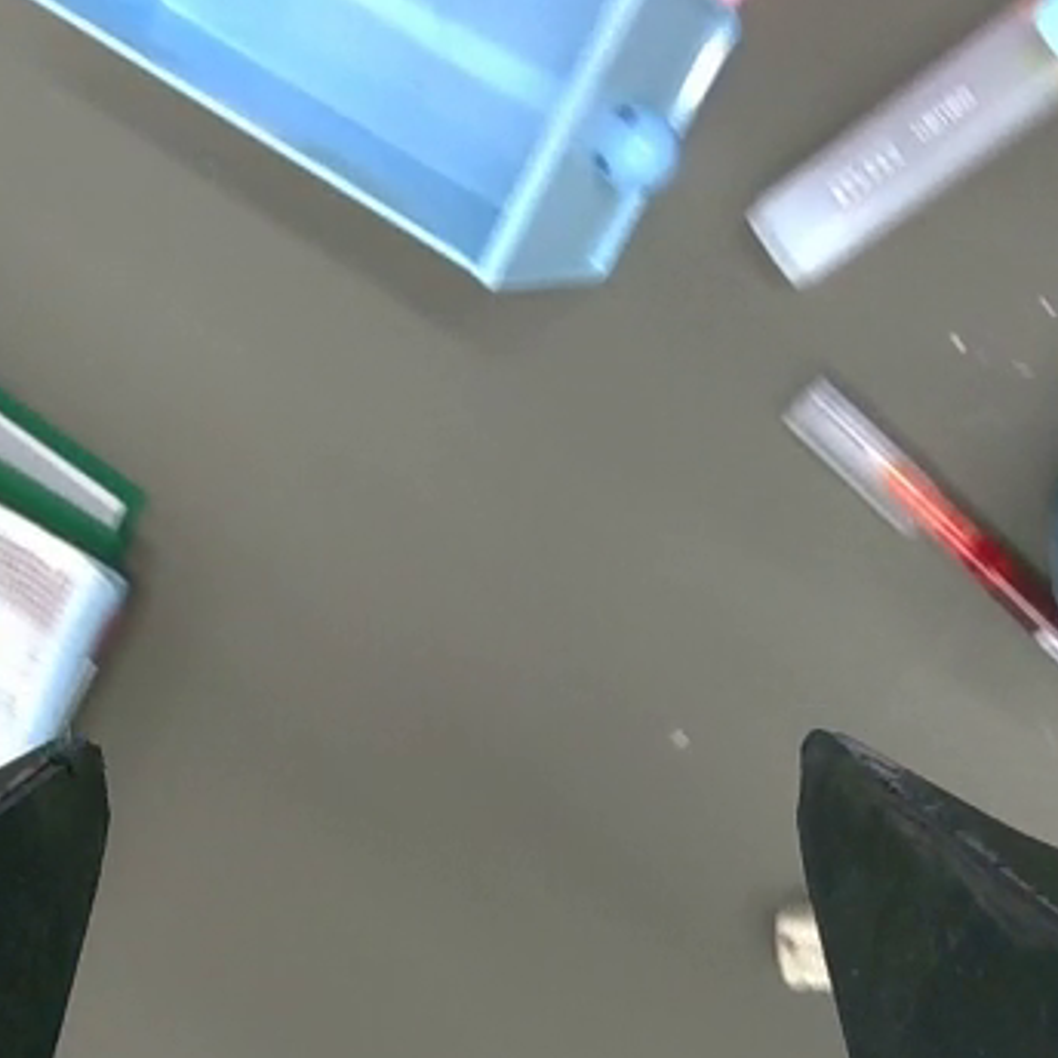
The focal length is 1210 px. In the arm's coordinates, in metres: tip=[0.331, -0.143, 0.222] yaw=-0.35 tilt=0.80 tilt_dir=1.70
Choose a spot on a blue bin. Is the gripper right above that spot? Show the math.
Blue bin: pixel (478, 56)
Where the gripper would land: (774, 555)
Gap right in the image ≈ -0.083 m
Gap up in the image ≈ 0.135 m
Image right, in the arm's axes = (cos(yaw), sin(yaw)) = (cos(-0.35), sin(-0.35)) = (0.939, -0.343)
Image up, in the arm's axes = (-sin(yaw), cos(yaw)) = (0.343, 0.939)
Move = gap right × image right + gap up × image up = -0.083 × (0.939, -0.343) + 0.135 × (0.343, 0.939) = (-0.032, 0.155) m
Goal = tip + move = (0.331, -0.143) + (-0.032, 0.155) = (0.299, 0.012) m
Length of the move = √((-0.032)² + 0.155²) = 0.158 m
Lined up (within 0.02 m)? 0.158 ≥ 0.02, so no
